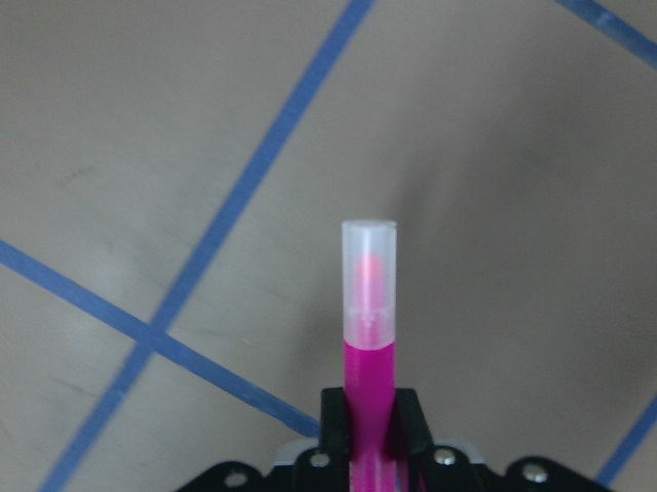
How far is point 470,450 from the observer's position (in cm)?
11.8

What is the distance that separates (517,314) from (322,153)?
0.408 ft

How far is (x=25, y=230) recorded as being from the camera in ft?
0.740

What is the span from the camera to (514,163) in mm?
228

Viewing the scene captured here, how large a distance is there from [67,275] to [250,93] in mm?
123

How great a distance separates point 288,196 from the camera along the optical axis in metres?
0.227

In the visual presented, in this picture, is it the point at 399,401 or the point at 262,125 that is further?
the point at 262,125

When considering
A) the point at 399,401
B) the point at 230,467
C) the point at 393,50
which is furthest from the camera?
the point at 393,50

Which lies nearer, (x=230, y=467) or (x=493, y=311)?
(x=230, y=467)

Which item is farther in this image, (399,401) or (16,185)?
(16,185)

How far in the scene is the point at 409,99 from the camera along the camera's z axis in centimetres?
22.4

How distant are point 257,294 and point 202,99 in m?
0.095

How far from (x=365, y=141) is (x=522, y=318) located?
116 mm

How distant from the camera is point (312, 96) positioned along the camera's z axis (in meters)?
0.223

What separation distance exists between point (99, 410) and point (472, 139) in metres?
0.225

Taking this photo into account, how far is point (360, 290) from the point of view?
140mm

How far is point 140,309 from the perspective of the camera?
231 millimetres

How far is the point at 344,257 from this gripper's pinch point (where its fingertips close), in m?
0.058

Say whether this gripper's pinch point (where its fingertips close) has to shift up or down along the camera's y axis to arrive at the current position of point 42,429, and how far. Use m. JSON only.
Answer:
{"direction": "down", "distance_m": 0.033}

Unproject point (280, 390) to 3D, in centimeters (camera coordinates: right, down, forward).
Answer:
(-2.5, 7.1, 23.7)

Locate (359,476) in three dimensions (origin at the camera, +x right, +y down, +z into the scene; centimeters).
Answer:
(0.6, 5.1, 10.7)

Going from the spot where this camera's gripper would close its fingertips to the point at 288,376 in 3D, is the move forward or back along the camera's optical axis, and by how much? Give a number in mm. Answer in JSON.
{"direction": "forward", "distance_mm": 76}

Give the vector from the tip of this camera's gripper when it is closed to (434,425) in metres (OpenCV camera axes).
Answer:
(0.040, 0.033, 0.080)

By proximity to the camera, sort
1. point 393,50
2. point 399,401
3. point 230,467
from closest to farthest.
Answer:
point 230,467
point 399,401
point 393,50

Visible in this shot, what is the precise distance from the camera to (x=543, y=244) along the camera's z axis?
9.16 inches

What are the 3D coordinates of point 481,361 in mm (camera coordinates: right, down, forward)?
(75, 57, 238)
